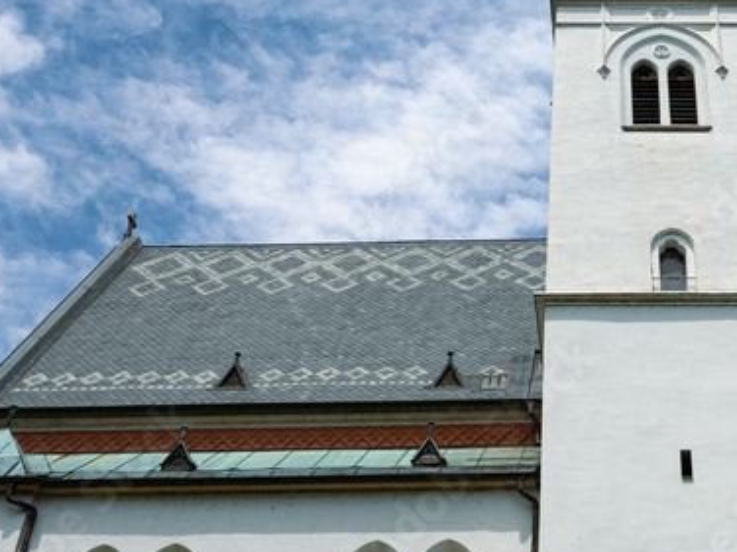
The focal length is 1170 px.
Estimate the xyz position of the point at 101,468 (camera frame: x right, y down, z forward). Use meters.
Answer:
(-4.55, 3.32, 21.99)

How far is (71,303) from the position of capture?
94.2 feet

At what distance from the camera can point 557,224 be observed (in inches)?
816

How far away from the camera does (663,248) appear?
66.5 ft

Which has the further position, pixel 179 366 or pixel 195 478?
pixel 179 366

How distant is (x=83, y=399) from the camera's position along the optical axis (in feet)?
82.5

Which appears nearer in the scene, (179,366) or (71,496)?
(71,496)

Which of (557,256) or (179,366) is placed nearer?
(557,256)

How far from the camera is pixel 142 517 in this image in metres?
20.5

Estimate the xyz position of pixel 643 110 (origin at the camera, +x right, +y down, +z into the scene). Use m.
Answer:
(5.40, -3.25, 22.32)

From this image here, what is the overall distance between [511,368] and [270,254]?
8.77 meters

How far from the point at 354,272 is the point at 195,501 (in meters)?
10.1

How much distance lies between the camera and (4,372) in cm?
2612

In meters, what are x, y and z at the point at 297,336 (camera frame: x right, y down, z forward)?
(-1.45, 1.30, 26.59)

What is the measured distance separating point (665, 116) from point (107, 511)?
12.2 metres

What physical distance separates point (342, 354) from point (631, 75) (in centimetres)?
857

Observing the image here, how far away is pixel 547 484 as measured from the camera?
58.4ft

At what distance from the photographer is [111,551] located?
67.1ft

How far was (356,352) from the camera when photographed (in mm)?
25649

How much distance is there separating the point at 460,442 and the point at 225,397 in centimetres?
494

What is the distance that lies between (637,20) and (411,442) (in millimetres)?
9578
